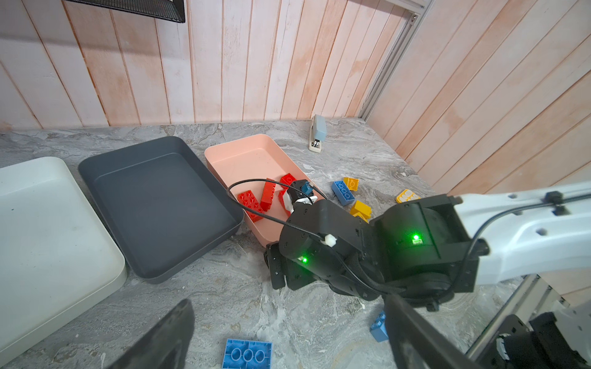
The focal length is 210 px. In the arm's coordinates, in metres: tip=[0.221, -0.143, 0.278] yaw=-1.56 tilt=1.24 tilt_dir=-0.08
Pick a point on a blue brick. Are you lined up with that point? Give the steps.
Blue brick: at (248, 354)
Spot straight below the gripper: below the image
Offset right in the image ≈ 0.006 m
Offset up in the image ≈ 0.016 m
Image right, in the arm's axes = (cos(yaw), sin(yaw)) = (cos(-1.56), sin(-1.56)) = (0.011, -1.000)
Image up, in the arm's axes = (-sin(yaw), cos(yaw)) = (1.000, 0.011)
Move = offset right · image right + offset up · image up = 0.006 · (0.011, -1.000) + 0.016 · (1.000, 0.011) = (0.016, -0.006) m
Goal = tip + move = (0.221, -0.143) + (0.016, -0.006) = (0.237, -0.149) m
Distance to move = √(0.016² + (-0.006)²) = 0.017 m
Lined up (within 0.02 m)? 0.017 < 0.02, so yes
